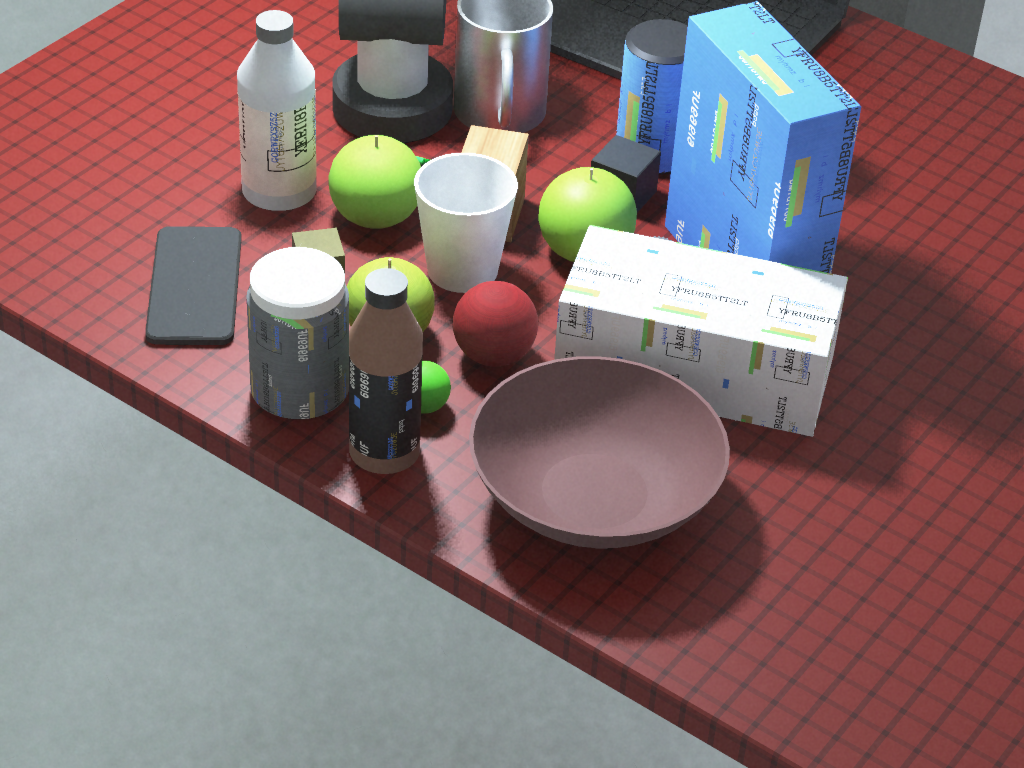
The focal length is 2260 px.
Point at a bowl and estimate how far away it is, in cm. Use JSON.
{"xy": [599, 450], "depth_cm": 169.8}
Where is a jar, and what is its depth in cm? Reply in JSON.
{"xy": [298, 333], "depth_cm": 164.9}
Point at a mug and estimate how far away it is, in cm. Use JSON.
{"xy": [502, 63], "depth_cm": 192.6}
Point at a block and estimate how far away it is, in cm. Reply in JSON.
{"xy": [631, 166], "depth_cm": 190.1}
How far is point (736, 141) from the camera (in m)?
1.755
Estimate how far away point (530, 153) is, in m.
1.982
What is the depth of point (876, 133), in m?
2.028
